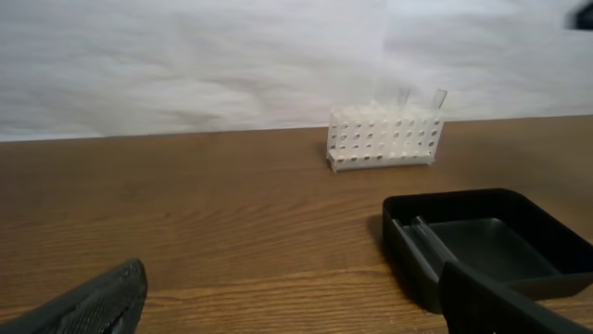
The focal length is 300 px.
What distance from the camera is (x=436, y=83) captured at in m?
0.643

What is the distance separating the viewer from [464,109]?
0.686m

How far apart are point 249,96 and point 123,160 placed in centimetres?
25.3

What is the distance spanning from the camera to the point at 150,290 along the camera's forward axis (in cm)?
28.8

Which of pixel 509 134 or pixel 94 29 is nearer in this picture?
pixel 94 29

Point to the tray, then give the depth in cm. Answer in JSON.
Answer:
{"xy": [407, 246], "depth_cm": 29.8}

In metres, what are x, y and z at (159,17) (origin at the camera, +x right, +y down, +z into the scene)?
(-0.216, -0.248, 0.490)

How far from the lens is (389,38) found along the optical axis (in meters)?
0.577

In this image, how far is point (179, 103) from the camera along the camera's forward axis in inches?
22.44

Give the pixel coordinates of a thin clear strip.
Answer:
(428, 238)

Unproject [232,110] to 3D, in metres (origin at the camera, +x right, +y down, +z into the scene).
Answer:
(-0.117, -0.114, 0.597)

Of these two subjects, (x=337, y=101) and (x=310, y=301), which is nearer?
(x=310, y=301)

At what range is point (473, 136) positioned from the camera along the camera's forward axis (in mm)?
616

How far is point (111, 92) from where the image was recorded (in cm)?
53.8

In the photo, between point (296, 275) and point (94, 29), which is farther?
point (94, 29)

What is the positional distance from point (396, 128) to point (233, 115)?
1.025ft

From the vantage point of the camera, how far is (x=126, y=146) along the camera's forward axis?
54.6 cm

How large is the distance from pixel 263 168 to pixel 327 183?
0.108 metres

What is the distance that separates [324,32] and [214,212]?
0.382 meters
